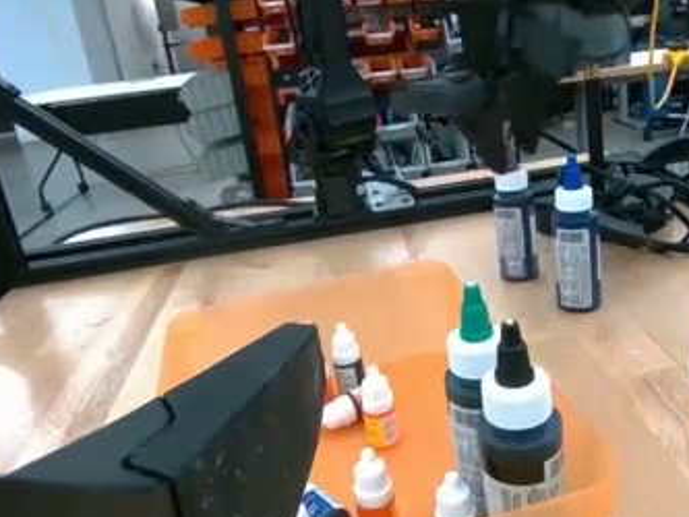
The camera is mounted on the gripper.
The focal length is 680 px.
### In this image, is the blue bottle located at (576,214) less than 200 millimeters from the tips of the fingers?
No

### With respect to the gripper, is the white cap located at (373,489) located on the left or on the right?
left

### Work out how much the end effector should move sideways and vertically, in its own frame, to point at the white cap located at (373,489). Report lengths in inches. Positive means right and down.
[-1.7, 6.2]

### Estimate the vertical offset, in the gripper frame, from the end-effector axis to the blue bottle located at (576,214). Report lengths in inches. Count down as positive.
4.3

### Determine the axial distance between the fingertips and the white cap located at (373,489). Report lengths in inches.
5.5

